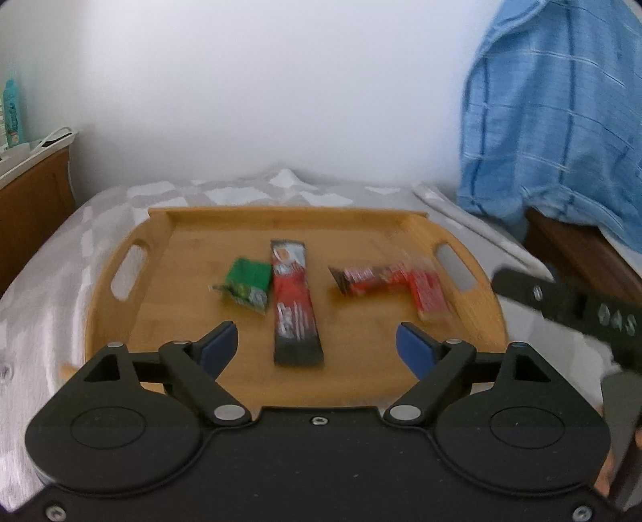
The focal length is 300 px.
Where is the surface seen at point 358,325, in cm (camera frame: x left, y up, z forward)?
(-3.4, -6.0, 25.2)

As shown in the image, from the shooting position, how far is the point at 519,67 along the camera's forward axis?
36.4 centimetres

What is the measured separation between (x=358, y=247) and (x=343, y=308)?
0.102 metres

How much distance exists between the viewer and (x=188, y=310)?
246 mm

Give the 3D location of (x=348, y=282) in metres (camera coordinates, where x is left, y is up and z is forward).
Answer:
(-0.028, -0.024, 0.275)

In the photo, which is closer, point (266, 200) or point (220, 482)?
point (220, 482)

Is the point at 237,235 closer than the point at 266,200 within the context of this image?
Yes

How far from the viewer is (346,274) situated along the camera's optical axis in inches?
11.15

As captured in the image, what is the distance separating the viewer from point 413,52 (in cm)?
44.7

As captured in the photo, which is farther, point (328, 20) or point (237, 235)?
point (328, 20)

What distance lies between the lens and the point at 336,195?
0.516 meters

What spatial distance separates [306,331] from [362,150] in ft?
1.459

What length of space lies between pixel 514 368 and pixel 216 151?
0.589 metres

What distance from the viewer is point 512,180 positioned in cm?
50.6

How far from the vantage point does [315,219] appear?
0.382 meters

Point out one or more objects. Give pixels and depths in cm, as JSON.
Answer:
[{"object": "dark red bar wrapper", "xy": [368, 279], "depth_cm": 27.8}, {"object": "long red-and-black sachet", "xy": [295, 305], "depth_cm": 24.8}, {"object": "red-patterned packet", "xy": [429, 296], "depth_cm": 26.4}, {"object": "blue checked cloth", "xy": [558, 131], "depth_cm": 38.9}, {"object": "green packet", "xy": [247, 282], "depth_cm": 25.4}, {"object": "wooden tray", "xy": [119, 317], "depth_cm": 21.2}]

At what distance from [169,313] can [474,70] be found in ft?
2.036

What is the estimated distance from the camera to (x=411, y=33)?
0.423 metres
